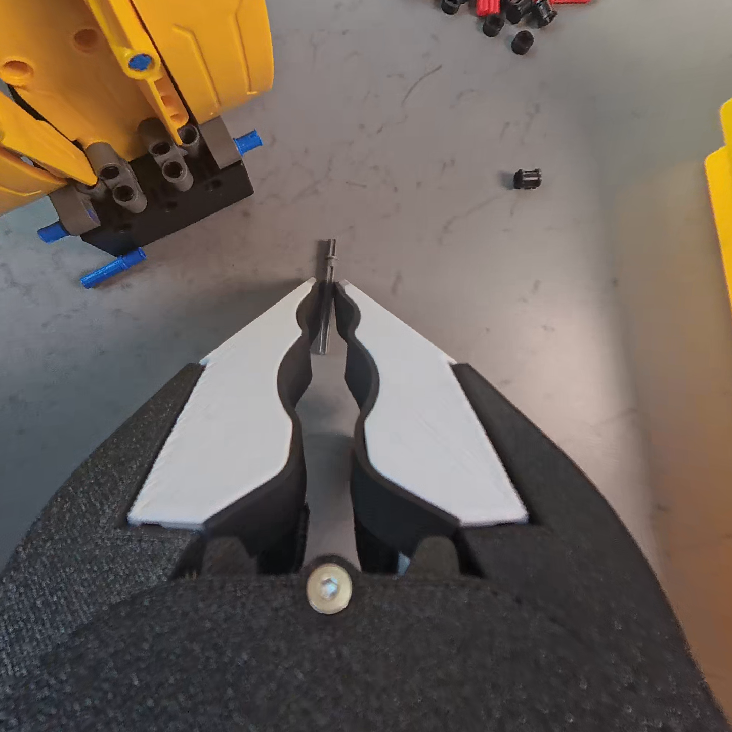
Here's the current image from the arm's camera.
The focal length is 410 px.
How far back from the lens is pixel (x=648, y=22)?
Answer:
16.6 centimetres
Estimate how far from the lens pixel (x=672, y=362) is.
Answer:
17.1 centimetres
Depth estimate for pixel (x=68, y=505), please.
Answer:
6.4 centimetres
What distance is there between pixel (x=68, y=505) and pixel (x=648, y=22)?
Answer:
25.5 centimetres
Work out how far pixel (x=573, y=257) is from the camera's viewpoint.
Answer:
16.5 centimetres
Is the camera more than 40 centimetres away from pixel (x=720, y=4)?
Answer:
no
